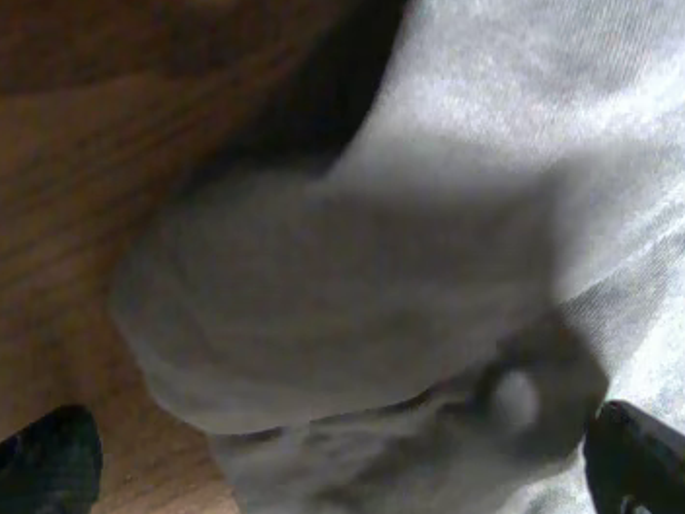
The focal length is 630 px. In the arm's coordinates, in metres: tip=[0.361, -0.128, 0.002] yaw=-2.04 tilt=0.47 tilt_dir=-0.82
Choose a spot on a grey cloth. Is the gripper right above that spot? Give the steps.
Grey cloth: at (633, 205)
Spot straight below the gripper: (334, 426)
Error right in the picture ≈ 0.046 m
Error up in the picture ≈ 0.035 m
Picture right, in the arm's axes = (cos(yaw), sin(yaw)) = (cos(-2.04), sin(-2.04)) = (-0.452, -0.892)
Picture up, in the arm's axes = (-sin(yaw), cos(yaw)) = (0.892, -0.452)
Move = error right × picture right + error up × picture up = 0.046 × (-0.452, -0.892) + 0.035 × (0.892, -0.452) = (0.010, -0.057) m
Goal = tip + move = (0.361, -0.128) + (0.010, -0.057) = (0.371, -0.185) m
Distance to move = √(0.010² + (-0.057)²) = 0.058 m
Lined up (within 0.02 m)? 0.058 ≥ 0.02, so no
